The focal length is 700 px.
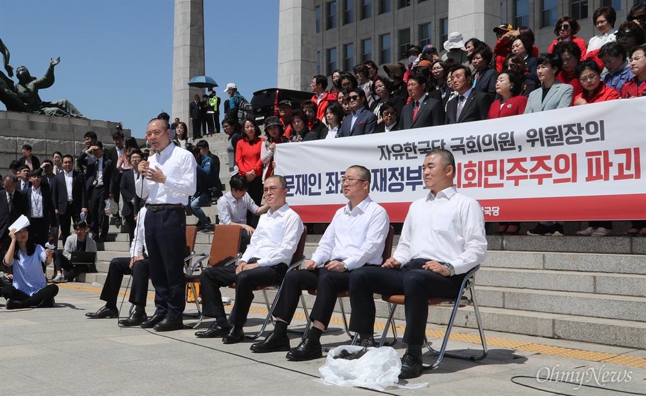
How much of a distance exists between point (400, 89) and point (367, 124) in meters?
2.03

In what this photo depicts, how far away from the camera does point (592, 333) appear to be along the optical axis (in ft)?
21.2

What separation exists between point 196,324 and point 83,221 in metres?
7.22

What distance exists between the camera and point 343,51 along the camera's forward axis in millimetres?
47312

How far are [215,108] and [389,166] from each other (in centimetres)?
1623

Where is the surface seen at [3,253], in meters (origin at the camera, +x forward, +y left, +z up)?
(11.77, 5.35, -0.93)

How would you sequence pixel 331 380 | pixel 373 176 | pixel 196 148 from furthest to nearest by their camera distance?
1. pixel 196 148
2. pixel 373 176
3. pixel 331 380

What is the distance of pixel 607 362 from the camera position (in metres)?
5.66

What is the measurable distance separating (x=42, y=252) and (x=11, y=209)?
11.9 ft

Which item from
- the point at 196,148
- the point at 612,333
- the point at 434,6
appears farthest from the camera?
the point at 434,6

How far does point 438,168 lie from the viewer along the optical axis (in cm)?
600

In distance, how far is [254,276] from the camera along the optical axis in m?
7.05

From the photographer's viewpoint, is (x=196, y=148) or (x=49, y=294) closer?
(x=49, y=294)

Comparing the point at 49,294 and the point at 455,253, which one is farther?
the point at 49,294

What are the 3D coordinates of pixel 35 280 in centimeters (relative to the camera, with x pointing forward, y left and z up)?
(1013, 414, -119)

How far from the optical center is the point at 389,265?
242 inches

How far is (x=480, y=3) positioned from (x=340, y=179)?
318 inches

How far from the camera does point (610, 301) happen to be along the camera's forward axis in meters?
6.68

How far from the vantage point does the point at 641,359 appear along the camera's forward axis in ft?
18.9

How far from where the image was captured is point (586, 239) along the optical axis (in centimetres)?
779

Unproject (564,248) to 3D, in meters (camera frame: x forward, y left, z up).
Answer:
(7.97, -2.75, -0.57)

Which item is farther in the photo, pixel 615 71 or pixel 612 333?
pixel 615 71

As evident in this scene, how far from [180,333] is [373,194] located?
353 centimetres
